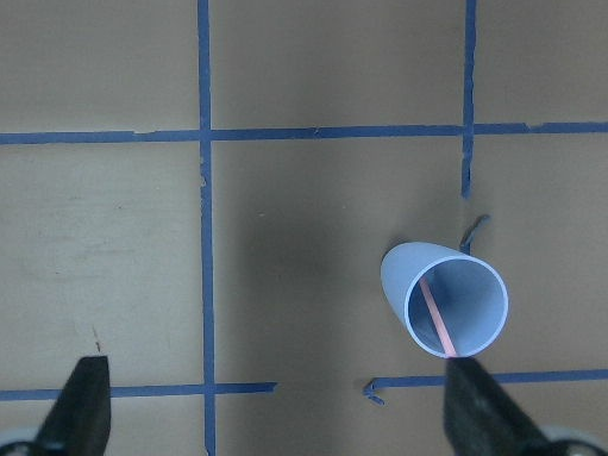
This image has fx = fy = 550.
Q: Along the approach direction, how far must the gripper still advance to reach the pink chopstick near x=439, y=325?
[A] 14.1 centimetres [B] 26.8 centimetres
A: B
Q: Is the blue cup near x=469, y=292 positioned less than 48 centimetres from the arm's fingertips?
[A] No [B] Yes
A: B
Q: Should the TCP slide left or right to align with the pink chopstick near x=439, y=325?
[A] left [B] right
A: B
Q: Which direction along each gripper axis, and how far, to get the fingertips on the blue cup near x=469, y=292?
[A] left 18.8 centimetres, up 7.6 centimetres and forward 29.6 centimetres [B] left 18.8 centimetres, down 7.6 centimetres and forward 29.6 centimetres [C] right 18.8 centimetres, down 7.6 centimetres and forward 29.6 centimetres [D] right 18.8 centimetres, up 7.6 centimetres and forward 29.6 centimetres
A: C
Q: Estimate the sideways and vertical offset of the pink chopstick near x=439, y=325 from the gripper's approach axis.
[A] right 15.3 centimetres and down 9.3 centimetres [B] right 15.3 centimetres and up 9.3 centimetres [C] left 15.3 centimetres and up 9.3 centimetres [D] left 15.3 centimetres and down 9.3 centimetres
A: A
